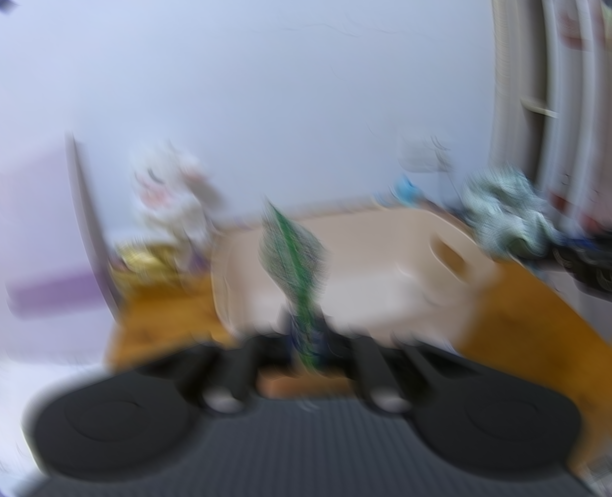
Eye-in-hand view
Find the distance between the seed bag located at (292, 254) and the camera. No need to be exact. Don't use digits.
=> thirteen centimetres
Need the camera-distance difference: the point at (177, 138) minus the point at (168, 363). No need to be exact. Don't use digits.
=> forty-five centimetres
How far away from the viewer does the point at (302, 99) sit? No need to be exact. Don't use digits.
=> fifty-six centimetres
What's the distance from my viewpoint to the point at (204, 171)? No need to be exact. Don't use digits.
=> fifty centimetres
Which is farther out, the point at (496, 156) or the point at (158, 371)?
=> the point at (496, 156)
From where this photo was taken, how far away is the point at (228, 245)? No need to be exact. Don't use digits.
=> thirty-five centimetres
